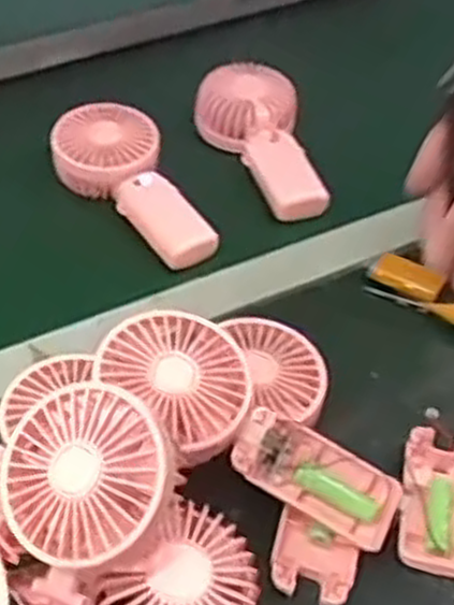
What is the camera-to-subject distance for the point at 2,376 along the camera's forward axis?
0.56 m

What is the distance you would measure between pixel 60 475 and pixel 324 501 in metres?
0.16

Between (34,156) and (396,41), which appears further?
(396,41)

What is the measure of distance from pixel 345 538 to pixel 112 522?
150 millimetres

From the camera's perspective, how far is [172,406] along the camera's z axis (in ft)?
1.51

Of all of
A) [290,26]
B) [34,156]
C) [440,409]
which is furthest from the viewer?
[290,26]

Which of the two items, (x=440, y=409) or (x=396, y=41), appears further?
(x=396, y=41)

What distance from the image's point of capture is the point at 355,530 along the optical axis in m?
0.47

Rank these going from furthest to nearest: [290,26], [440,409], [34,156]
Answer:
[290,26] → [34,156] → [440,409]

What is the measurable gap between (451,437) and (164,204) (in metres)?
0.28

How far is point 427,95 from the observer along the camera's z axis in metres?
1.07

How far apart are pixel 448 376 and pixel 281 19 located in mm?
493

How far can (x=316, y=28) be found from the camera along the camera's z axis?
96.3 centimetres

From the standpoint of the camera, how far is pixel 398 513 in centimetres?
49.2

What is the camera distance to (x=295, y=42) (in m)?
0.96

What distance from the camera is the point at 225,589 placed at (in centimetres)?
42.5

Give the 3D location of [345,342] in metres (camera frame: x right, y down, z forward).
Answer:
(0.085, 0.030, 0.633)

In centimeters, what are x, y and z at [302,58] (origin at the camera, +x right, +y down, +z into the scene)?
(8.3, -27.8, 100.6)

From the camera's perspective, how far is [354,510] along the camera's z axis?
477mm

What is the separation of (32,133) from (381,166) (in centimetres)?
50.7

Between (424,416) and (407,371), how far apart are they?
3.4cm

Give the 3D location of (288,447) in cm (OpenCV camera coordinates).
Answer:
(3.3, 8.1, 47.5)
